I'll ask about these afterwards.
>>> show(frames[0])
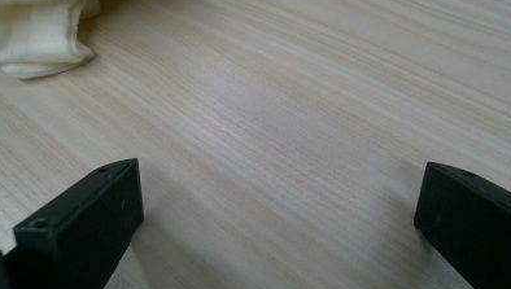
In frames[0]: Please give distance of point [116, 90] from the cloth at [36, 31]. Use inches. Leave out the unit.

1.8

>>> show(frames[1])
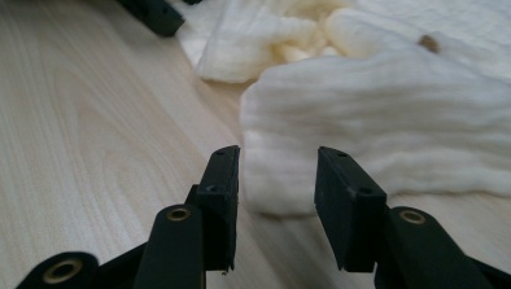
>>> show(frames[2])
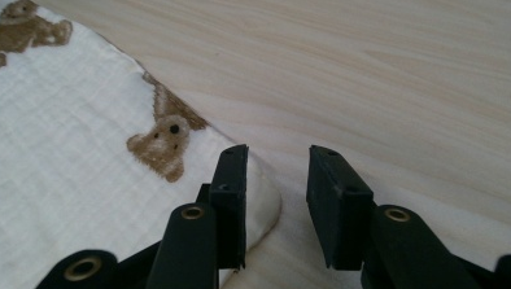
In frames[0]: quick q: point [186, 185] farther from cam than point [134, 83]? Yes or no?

no

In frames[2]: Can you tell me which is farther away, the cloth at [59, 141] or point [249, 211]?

cloth at [59, 141]

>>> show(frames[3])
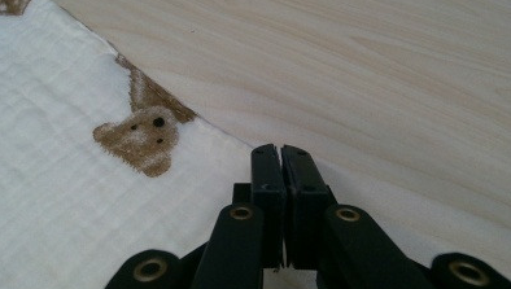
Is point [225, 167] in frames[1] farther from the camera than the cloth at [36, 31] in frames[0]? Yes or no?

no

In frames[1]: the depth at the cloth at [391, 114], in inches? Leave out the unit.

5.2

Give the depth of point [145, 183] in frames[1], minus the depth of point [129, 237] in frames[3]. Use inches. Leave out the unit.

1.0

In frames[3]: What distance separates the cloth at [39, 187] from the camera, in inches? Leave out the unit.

4.7

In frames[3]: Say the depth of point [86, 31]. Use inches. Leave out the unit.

6.5

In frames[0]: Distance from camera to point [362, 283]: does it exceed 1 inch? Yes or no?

yes

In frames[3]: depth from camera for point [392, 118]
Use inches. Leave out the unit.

5.2

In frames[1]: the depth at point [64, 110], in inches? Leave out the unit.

6.4

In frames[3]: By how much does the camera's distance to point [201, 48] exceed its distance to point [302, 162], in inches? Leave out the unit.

2.7

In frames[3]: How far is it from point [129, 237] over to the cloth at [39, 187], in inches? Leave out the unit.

1.9

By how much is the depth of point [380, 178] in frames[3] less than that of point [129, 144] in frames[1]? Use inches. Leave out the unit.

1.0

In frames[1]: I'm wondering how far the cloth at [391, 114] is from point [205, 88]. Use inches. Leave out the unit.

3.8

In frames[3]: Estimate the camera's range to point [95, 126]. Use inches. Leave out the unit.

5.2

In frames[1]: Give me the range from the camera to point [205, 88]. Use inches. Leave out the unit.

6.2

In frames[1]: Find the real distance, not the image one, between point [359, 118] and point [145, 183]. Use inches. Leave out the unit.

4.0

